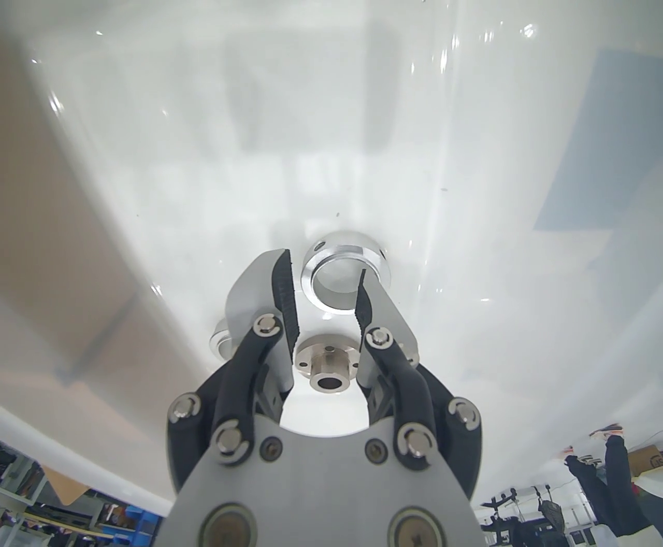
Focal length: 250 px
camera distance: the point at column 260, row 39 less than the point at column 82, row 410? Yes.
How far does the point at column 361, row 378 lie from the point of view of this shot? Approximately 9.2 centimeters.
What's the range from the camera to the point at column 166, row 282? Approximately 15.7 centimeters.
